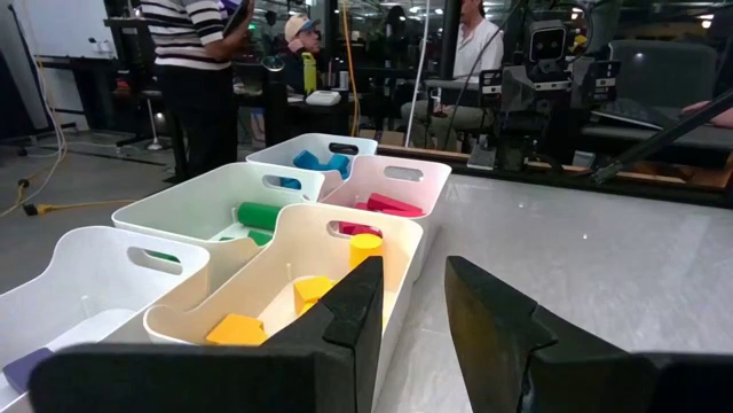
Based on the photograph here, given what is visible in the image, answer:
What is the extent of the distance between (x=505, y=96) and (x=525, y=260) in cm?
23.8

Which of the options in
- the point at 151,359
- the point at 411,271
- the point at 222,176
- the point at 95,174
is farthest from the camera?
the point at 95,174

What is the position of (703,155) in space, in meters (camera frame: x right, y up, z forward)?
(0.771, 0.127, 0.848)

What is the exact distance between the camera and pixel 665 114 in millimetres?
1102

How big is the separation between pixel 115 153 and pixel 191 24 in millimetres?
3032

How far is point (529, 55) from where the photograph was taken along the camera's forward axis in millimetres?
521

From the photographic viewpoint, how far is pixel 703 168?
864mm

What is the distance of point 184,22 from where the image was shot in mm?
1420

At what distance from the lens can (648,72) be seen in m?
1.493

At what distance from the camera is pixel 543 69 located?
1.714 feet

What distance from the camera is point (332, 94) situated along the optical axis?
2.250 meters

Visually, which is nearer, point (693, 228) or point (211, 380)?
point (211, 380)

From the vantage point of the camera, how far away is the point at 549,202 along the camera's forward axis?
0.615m

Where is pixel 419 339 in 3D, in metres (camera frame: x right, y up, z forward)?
(0.043, -0.111, 0.320)

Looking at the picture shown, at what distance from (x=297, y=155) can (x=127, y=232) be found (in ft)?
1.153

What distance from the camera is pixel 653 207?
0.608m

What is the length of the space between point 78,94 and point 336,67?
124.38 inches

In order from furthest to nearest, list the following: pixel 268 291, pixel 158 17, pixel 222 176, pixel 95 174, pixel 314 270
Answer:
pixel 95 174, pixel 158 17, pixel 222 176, pixel 314 270, pixel 268 291

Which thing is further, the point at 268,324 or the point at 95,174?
the point at 95,174

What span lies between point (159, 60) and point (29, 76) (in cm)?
335.9

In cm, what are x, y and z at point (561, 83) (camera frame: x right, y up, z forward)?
(27.0, 17.9, 51.8)

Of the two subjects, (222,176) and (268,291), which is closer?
(268,291)

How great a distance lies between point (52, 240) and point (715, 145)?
2965 millimetres
